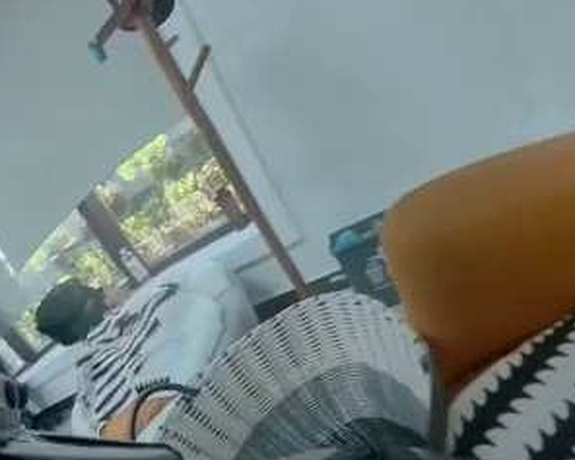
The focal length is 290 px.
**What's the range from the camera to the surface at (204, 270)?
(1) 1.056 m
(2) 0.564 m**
1

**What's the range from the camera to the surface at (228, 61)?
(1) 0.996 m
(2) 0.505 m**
1

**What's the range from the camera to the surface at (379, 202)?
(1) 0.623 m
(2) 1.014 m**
2

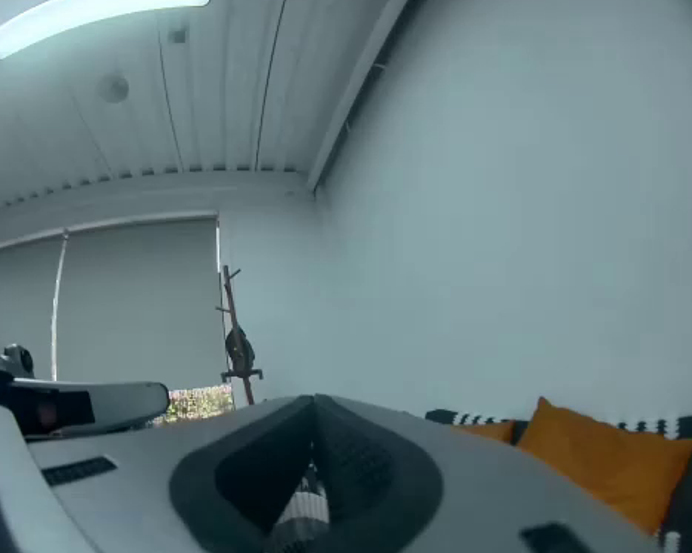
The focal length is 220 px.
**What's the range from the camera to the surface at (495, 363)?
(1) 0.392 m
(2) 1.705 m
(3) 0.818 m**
3

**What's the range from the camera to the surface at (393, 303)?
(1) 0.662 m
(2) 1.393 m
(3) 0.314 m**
2

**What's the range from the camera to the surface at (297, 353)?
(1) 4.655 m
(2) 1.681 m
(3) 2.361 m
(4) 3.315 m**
2

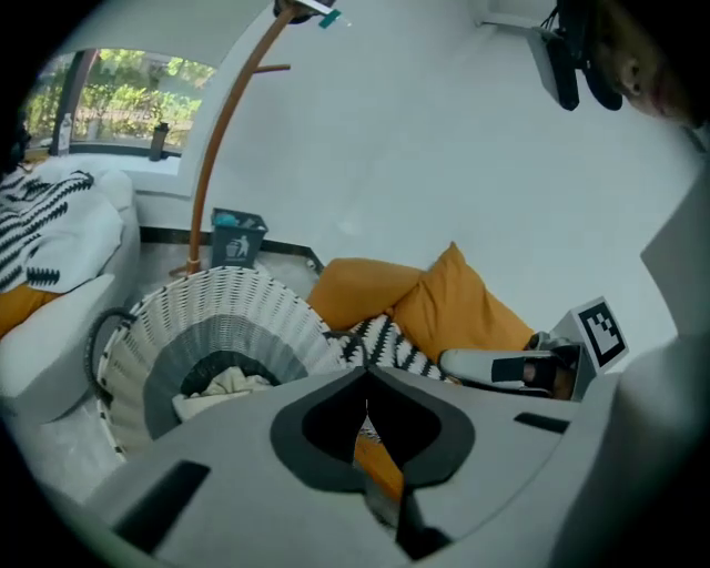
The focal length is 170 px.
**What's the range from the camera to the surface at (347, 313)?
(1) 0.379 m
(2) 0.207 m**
1

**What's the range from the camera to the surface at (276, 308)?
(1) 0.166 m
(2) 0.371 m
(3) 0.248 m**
2

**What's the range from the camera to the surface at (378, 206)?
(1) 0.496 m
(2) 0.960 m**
2

